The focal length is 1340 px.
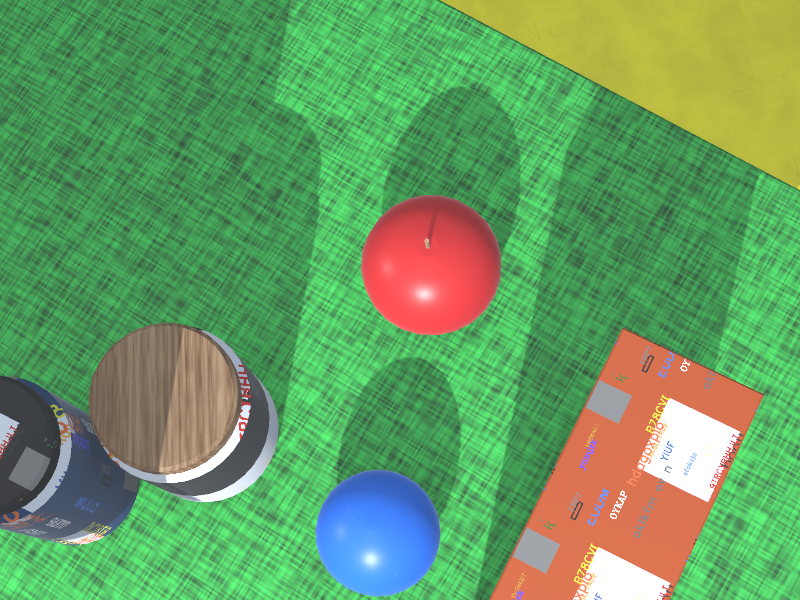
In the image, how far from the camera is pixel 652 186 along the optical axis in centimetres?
78.9

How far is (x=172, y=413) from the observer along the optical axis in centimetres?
65.9

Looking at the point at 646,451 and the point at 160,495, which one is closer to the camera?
the point at 646,451

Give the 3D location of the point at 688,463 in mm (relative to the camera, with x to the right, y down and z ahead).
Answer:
(117, 66, 540)

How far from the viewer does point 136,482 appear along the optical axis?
0.755 metres

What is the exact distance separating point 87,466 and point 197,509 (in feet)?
0.357

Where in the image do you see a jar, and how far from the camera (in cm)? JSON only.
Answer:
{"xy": [183, 412], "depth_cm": 65.8}

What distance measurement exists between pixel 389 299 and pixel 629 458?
217mm

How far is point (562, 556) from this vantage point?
0.534m

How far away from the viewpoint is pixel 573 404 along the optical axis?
76.0 cm

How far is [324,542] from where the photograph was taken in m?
0.697

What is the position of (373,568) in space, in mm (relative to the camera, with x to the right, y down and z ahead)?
(-14, 138, 685)

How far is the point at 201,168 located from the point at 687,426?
38.2cm

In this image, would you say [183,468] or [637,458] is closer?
[637,458]

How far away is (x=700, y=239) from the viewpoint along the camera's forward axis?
779mm

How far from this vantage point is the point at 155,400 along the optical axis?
2.169 ft

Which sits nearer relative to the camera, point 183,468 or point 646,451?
point 646,451

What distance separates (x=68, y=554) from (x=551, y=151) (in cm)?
36.6
